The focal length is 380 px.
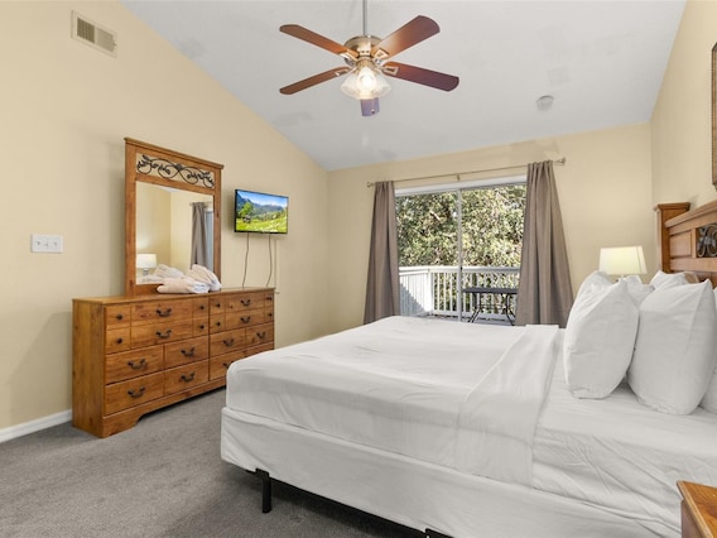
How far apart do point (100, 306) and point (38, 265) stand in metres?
0.62

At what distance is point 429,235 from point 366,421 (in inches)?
168

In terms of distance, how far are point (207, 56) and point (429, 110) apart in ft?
7.32

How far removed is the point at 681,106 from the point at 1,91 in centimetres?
458

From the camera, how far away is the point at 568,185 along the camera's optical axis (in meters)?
3.97

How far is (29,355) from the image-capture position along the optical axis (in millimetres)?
2574

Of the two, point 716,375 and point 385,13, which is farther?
point 385,13

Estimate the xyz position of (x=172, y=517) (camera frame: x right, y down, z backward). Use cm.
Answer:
(-82, 110, -167)

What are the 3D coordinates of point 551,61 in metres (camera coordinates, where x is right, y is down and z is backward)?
(1.60, -1.73, -3.11)

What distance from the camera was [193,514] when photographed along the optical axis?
168 cm

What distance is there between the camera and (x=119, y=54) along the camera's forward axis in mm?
3087

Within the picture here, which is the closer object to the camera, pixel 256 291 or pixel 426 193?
pixel 256 291

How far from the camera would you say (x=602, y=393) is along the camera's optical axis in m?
1.29

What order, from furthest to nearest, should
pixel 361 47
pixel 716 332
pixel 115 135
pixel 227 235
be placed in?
pixel 227 235 → pixel 115 135 → pixel 361 47 → pixel 716 332

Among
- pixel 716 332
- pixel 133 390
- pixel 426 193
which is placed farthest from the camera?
pixel 426 193

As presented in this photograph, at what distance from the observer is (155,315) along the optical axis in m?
2.76

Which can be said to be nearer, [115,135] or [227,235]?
[115,135]

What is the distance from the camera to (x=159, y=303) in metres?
2.79

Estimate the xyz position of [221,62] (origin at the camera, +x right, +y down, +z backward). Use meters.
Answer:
(-1.32, -1.98, -3.62)

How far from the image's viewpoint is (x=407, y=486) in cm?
134

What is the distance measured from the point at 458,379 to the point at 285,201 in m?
3.54

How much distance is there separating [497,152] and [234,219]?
121 inches

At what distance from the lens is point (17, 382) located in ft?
8.25
